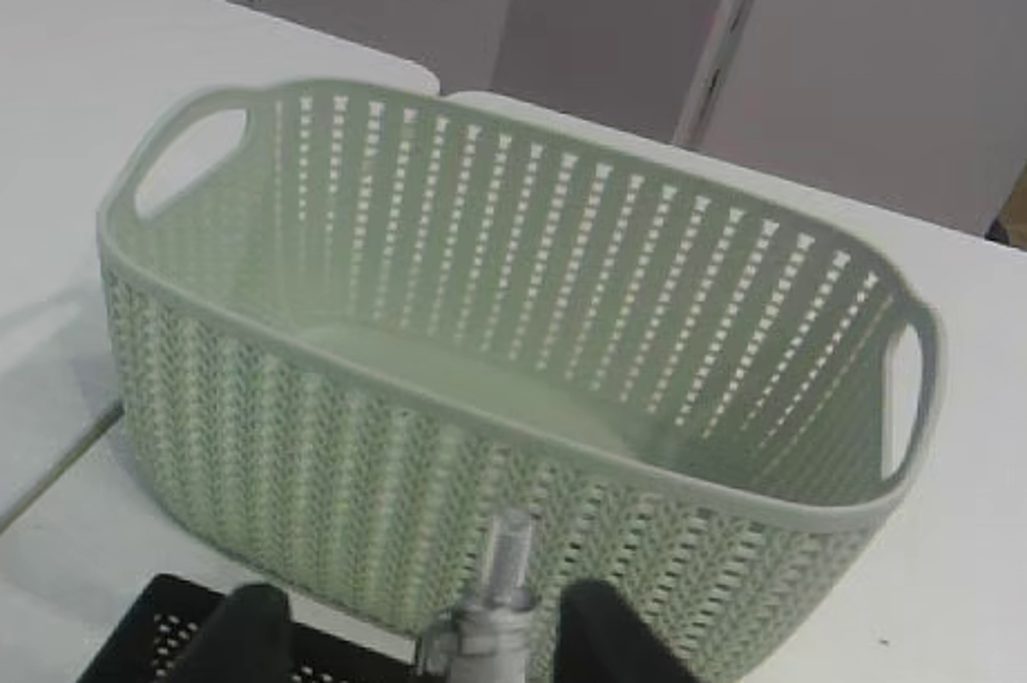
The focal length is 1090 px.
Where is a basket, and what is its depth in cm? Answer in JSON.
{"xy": [420, 313], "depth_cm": 40.7}
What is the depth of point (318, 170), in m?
0.385
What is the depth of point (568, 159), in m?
0.368
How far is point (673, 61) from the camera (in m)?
1.413
